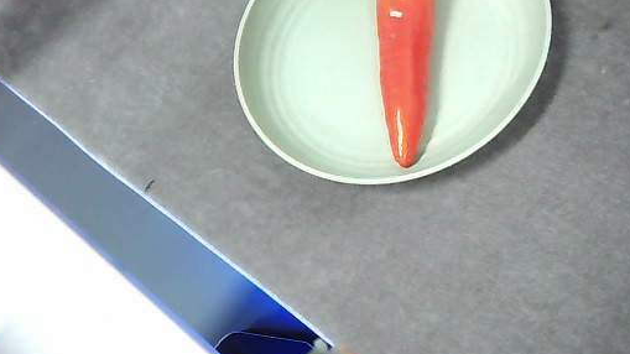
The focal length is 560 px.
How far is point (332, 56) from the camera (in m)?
0.385
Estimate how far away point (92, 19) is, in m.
0.451
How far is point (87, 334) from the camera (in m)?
0.376
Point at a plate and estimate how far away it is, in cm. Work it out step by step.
Position in the image: (308, 87)
Edge pixels: (234, 70), (541, 70)
Size in the image = 541 − 234 = 307 px
Actual size ≈ 19.3 cm
Distance = focal length × actual size ÷ size in the image = 560 × 19.3 ÷ 307 = 35.2 cm
